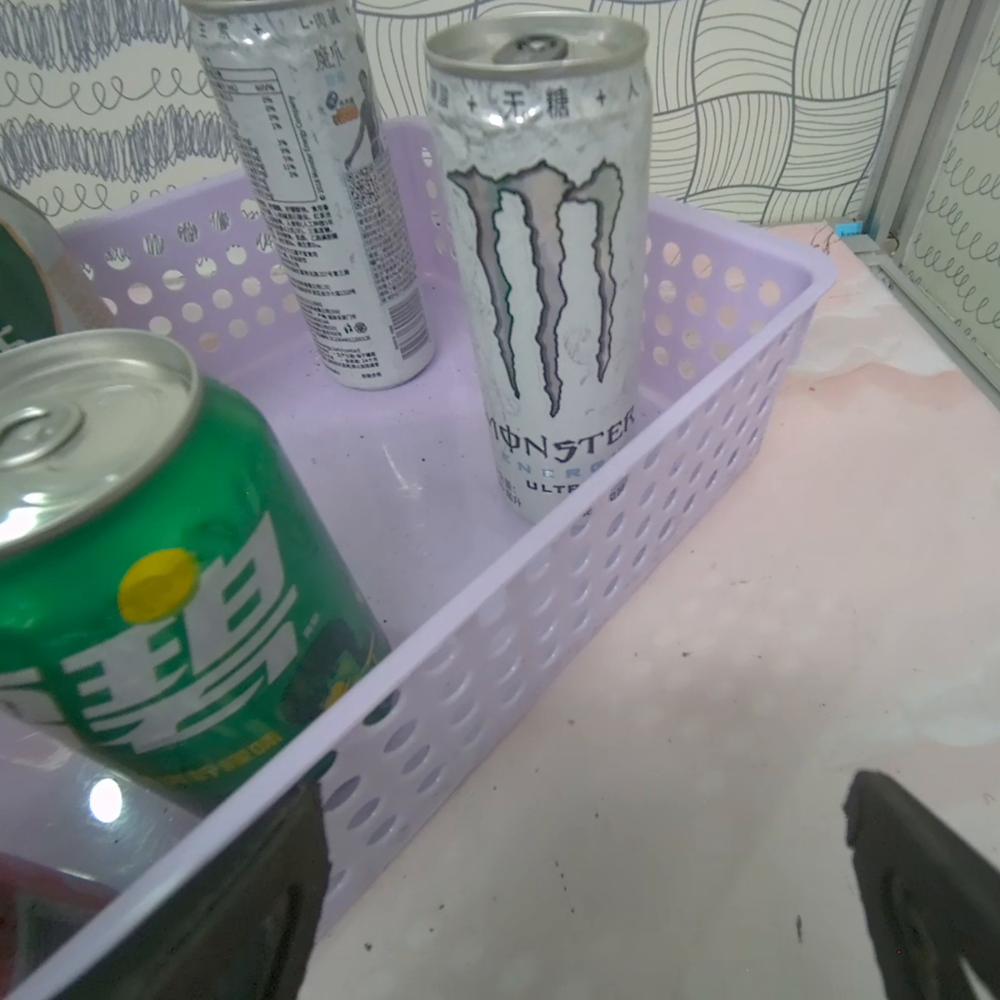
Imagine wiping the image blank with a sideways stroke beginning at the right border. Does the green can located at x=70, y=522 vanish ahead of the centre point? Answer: No.
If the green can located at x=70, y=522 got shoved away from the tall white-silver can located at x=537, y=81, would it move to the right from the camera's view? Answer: No.
